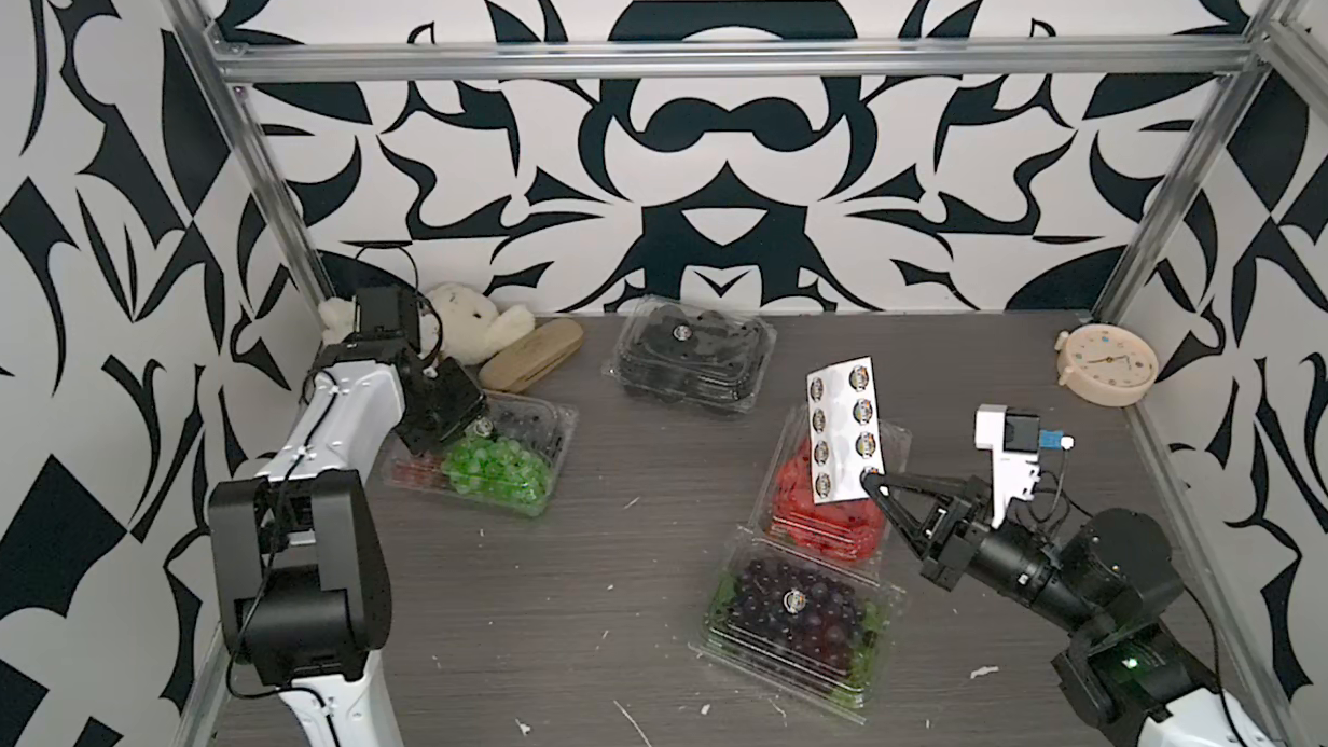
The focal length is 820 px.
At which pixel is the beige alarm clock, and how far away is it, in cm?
(1100, 364), 113.9 cm
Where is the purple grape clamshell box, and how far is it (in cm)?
(818, 632), 84.2 cm
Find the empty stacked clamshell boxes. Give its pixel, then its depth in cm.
(672, 344), 109.0 cm
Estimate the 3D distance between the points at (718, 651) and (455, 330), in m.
0.562
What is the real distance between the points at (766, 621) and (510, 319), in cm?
55.3
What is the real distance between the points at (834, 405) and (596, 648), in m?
0.403
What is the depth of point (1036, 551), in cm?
62.5
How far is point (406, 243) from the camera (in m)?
1.162
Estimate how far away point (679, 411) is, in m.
1.113
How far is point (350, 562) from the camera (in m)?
0.527
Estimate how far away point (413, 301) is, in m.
0.829
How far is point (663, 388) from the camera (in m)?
1.078
